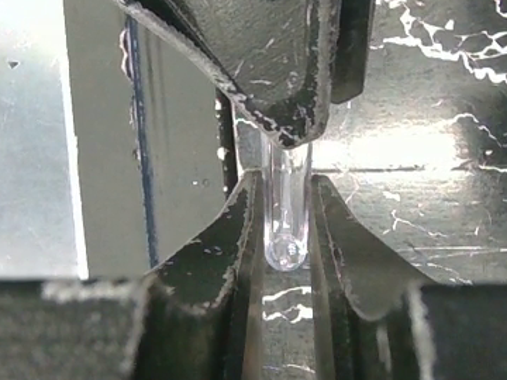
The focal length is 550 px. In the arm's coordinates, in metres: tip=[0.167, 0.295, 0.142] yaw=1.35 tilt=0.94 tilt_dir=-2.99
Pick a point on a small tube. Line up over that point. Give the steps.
Small tube: pixel (286, 168)
Going straight down, the gripper lands at: (414, 149)
Error right in the picture ~ 0.007 m, after correcting for the viewing angle (in raw pixels, the point is left of the landing spot)
Error up in the picture ~ 0.007 m, after correcting for the viewing angle (in raw pixels, the point is below the landing spot)
Picture right, in the arm's axes = (cos(yaw), sin(yaw)) = (cos(1.35), sin(1.35)) = (0.219, 0.976)
Picture up, in the arm's axes = (-sin(yaw), cos(yaw)) = (-0.976, 0.219)
Move = error right * picture right + error up * picture up = 0.007 * (0.219, 0.976) + 0.007 * (-0.976, 0.219) = (-0.005, 0.008) m
New position = tip + move = (0.167, 0.295) + (-0.005, 0.008) = (0.162, 0.303) m
Distance to move = sqrt((-0.005)**2 + 0.008**2) = 0.009 m
Lined up before the move (within 0.02 m)? 0.009 < 0.02, so yes
